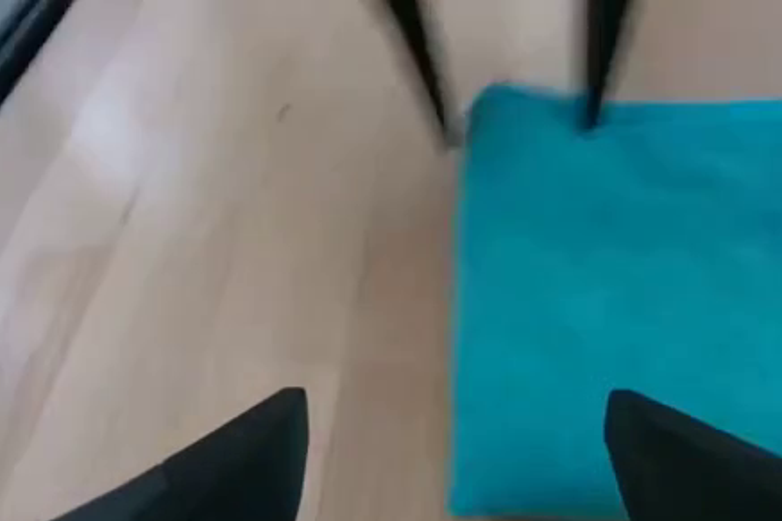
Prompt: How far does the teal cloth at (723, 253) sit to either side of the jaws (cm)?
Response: 8.3 centimetres right.

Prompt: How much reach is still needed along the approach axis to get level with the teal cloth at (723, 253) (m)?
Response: 0.077 metres.

